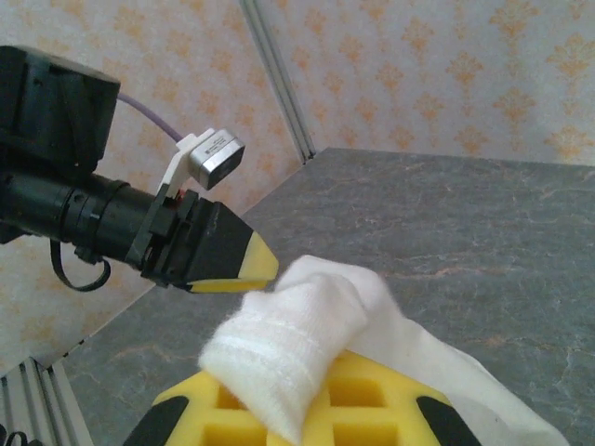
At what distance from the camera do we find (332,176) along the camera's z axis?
78.2 cm

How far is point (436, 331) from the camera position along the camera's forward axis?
1.317 ft

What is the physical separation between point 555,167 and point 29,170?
0.650m

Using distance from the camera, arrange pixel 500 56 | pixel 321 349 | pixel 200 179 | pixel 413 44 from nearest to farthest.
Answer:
pixel 321 349
pixel 200 179
pixel 500 56
pixel 413 44

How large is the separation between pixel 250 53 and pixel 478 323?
2.329 ft

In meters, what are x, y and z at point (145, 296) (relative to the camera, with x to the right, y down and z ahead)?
(-0.285, 0.141, 0.662)

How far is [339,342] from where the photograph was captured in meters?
0.074

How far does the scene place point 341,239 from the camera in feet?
1.951

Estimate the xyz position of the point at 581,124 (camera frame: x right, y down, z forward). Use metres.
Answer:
(0.394, -0.135, 0.505)

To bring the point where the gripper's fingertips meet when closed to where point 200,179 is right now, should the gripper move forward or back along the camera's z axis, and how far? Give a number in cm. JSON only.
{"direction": "forward", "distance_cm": 20.8}

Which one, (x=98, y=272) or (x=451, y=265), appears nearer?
(x=451, y=265)

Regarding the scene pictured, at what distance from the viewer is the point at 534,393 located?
1.048ft

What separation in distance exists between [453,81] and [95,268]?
722mm

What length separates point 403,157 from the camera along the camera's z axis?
0.739 meters

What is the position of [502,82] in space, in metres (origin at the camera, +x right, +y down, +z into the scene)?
(0.303, -0.208, 0.543)

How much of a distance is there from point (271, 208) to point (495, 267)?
0.444 meters

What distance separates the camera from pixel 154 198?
0.870 feet

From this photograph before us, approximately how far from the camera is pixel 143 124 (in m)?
0.689

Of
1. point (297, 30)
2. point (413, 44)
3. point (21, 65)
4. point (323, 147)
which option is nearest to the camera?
point (21, 65)

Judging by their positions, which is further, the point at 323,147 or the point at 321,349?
the point at 323,147

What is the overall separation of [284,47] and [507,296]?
0.677m

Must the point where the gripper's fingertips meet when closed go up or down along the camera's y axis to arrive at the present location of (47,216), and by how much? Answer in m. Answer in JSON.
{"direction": "up", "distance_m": 0.038}

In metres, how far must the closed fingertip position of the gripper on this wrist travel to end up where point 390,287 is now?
0.404

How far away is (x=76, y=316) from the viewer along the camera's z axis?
678 mm

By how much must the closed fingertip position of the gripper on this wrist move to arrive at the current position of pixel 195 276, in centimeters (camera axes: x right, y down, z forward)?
(-7.3, 0.4, 15.7)

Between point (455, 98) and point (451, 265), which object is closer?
point (451, 265)

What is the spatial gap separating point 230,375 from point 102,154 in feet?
0.825
